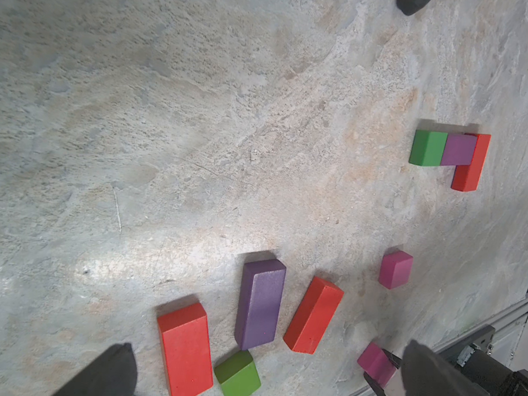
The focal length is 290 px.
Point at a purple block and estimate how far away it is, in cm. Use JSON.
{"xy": [262, 279], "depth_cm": 20.1}
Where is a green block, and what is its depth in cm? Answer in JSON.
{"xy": [236, 373], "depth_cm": 21.4}
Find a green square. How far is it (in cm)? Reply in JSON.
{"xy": [429, 141], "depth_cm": 25.9}
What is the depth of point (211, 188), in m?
0.179
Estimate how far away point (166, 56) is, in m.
0.147
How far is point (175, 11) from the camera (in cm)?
14.4
